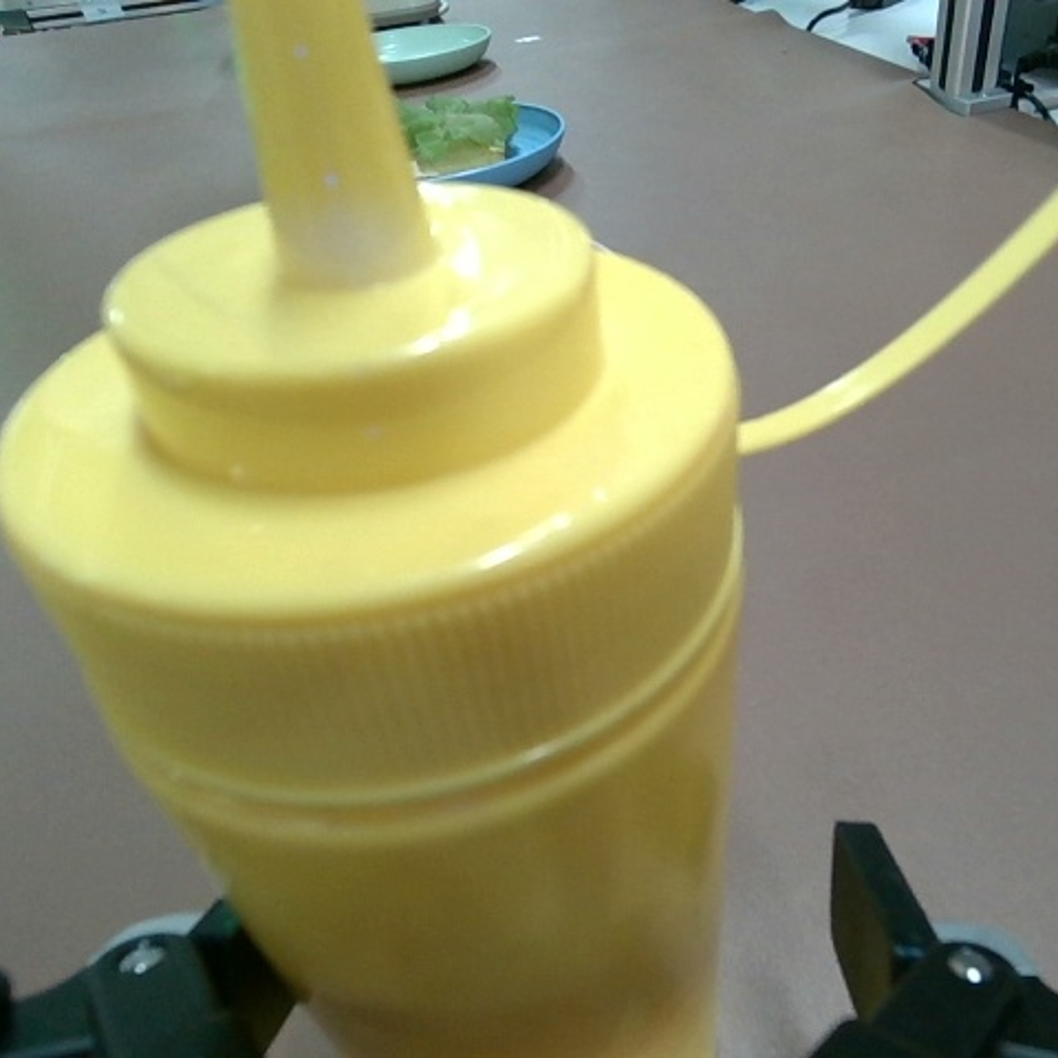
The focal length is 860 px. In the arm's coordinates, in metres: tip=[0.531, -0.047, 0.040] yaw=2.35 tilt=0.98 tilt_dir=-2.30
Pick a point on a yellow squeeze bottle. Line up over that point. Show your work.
Yellow squeeze bottle: at (369, 516)
Spot straight below the gripper: (595, 842)
Error right in the picture ≈ -0.003 m
Error up in the picture ≈ -0.029 m, ignoring height (the point only appears above the landing spot because of the viewpoint)
Picture right, in the arm's axes = (cos(yaw), sin(yaw)) = (cos(2.35), sin(2.35)) = (-0.703, 0.711)
Picture up, in the arm's axes = (-sin(yaw), cos(yaw)) = (-0.711, -0.703)
Move = error right · picture right + error up · picture up = -0.003 · (-0.703, 0.711) + (-0.029) · (-0.711, -0.703) = (0.023, 0.018) m
Target = tip + move = (0.531, -0.047) + (0.023, 0.018) = (0.554, -0.029) m
Distance to move = √(0.023² + 0.018²) = 0.029 m
Already lined up (within 0.02 m)? 0.029 ≥ 0.02, so no
